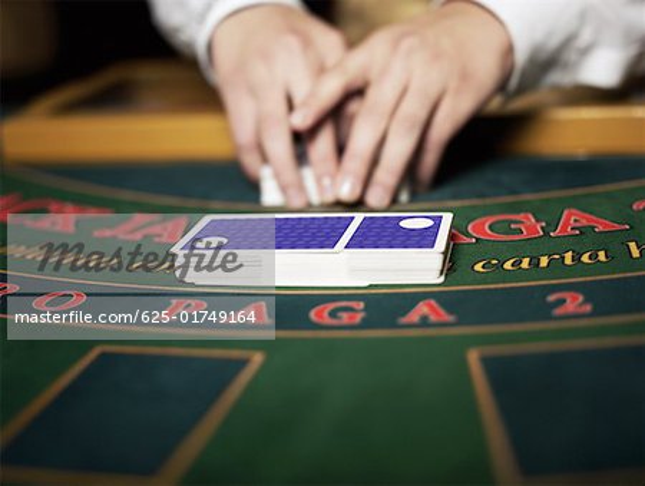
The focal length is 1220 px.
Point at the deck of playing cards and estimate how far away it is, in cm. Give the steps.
Location: (314, 250)
Edge pixels: (174, 253), (449, 244)
Size in the image = √((449 − 174)² + (253 − 244)²) = 275 px
True size ≈ 12.5 cm
Depth = focal length × true size ÷ size in the image = 1220 × 12.5 ÷ 275 = 55.5 cm
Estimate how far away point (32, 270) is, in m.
0.585
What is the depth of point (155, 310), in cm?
52.9
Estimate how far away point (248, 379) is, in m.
0.467
